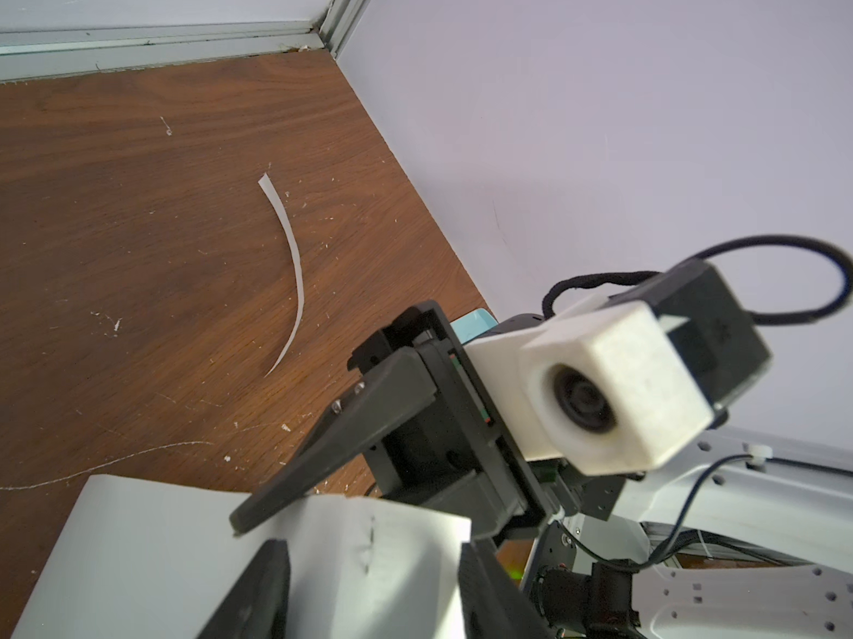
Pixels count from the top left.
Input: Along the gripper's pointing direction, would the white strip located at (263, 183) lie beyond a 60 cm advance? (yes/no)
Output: no
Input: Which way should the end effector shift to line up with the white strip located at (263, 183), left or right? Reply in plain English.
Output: With the gripper as reference, the white strip located at (263, 183) sits to the left.
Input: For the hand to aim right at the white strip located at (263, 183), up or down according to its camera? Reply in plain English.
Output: In the camera picture, the jaws need to travel toward the white strip located at (263, 183) by going up.
